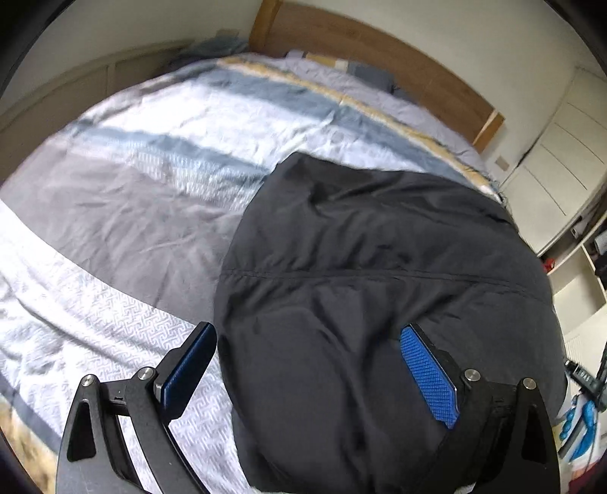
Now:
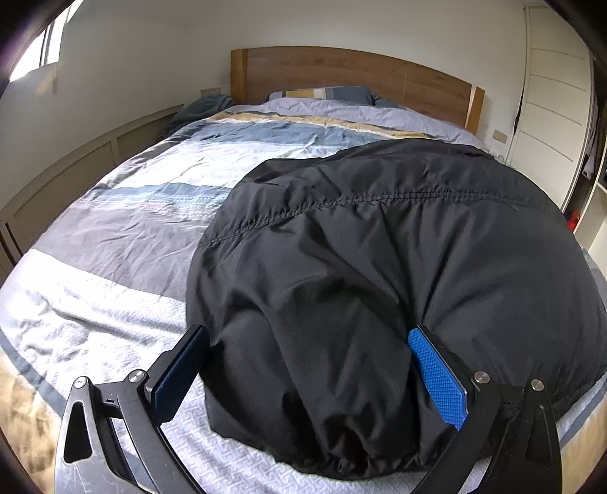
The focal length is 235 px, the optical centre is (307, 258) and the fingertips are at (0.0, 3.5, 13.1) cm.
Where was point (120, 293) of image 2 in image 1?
[99, 292]
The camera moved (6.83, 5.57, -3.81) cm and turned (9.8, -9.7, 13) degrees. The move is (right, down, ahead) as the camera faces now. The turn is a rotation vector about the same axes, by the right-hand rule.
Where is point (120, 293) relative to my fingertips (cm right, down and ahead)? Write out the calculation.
In image 1: (99, 292)
Lens distortion: too large to triangulate
Estimated depth ≈ 20.0 cm
Right of the camera ≈ -21.2 cm
Down from the camera ≈ 3.9 cm
Offset = (right, down, depth) - fingertips = (-21.2, 3.9, 20.0) - (0.0, 3.5, 13.1) = (-21.2, 0.4, 6.9) cm
Between the fingers? no
